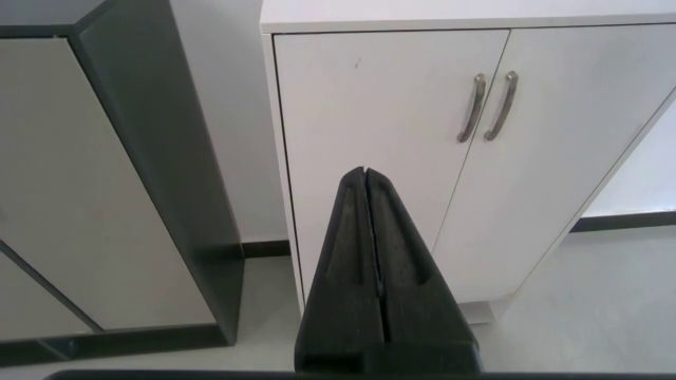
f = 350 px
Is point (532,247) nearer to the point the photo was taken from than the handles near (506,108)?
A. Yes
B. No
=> B.
